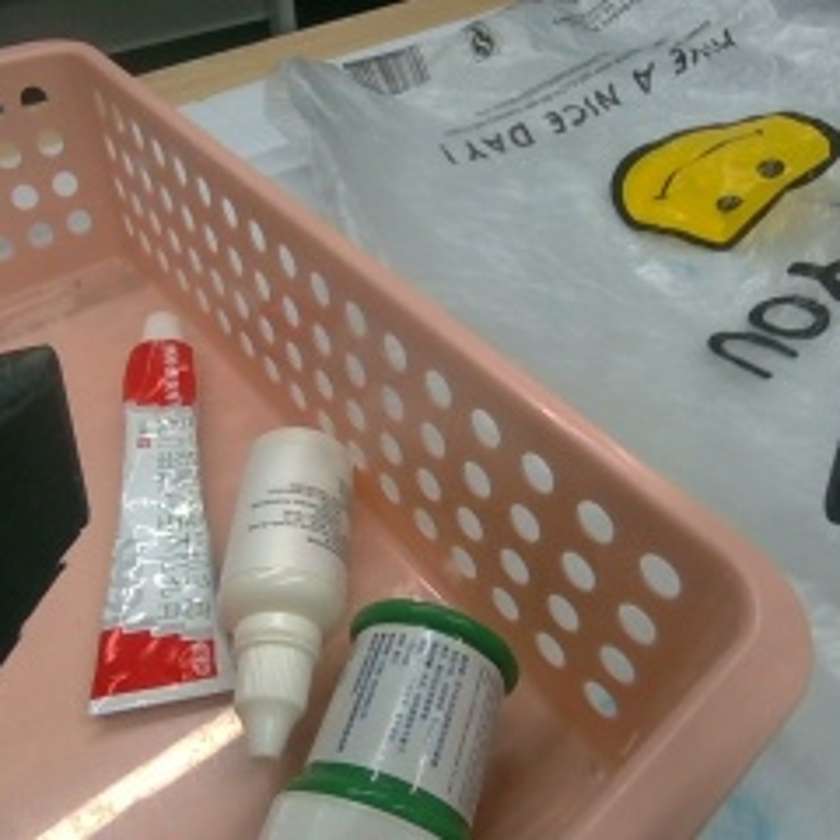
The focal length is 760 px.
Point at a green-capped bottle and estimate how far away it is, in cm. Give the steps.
Position in the image: (400, 726)
Edges: (328, 715), (489, 762)
Span in pixels = √((489 - 328)² + (762 - 715)²) = 168 px
Real span ≈ 3.3 cm
Distance from the camera = focal length × real span / span in pixels = 760 × 3.3 / 168 = 14.9 cm
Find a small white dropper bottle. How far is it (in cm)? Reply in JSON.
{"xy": [281, 561], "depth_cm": 17.9}
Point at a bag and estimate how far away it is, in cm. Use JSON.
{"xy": [656, 299], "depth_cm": 29.3}
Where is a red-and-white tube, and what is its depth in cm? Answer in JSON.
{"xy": [152, 509], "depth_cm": 20.8}
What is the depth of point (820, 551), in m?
0.218
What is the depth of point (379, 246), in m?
0.319
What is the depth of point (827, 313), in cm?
28.6
